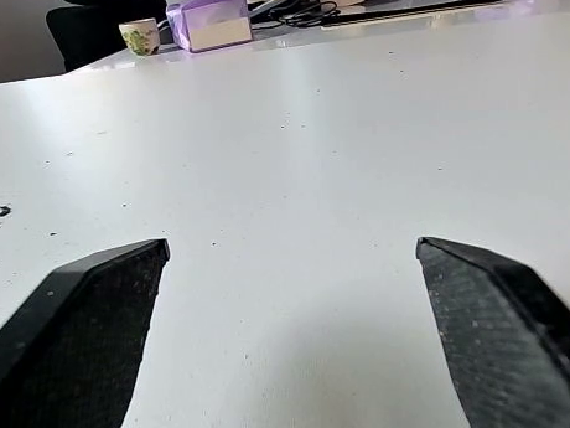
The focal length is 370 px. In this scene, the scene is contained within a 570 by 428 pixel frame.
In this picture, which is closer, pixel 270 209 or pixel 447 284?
pixel 447 284

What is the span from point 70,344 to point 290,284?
0.246ft

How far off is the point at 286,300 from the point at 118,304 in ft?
0.186

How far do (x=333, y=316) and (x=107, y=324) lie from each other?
64mm

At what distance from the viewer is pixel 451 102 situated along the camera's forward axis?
9.24 inches

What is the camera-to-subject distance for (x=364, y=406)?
0.087m

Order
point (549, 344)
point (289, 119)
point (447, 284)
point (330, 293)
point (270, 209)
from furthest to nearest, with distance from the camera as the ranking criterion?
point (289, 119)
point (270, 209)
point (330, 293)
point (447, 284)
point (549, 344)

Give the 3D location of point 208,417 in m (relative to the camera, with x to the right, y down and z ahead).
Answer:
(-0.018, 0.049, 0.089)

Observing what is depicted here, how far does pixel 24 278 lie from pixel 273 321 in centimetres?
10.6

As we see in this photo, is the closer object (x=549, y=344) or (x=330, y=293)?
(x=549, y=344)

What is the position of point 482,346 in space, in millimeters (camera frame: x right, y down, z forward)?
(35, 24, 67)

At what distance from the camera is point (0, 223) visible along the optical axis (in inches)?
7.29

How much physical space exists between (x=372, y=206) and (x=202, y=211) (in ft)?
0.246

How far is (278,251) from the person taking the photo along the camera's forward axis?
0.458 feet

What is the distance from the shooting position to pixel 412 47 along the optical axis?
1.221 ft

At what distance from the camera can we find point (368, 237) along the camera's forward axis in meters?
0.139

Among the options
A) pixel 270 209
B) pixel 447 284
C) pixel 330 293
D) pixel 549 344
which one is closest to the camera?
pixel 549 344

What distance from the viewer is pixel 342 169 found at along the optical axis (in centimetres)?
18.4

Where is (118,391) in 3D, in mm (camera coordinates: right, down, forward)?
(-33, 35, 73)

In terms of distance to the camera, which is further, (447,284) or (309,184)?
(309,184)

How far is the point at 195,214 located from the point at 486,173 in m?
0.129

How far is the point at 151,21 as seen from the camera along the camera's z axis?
540 millimetres

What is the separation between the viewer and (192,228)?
159 millimetres
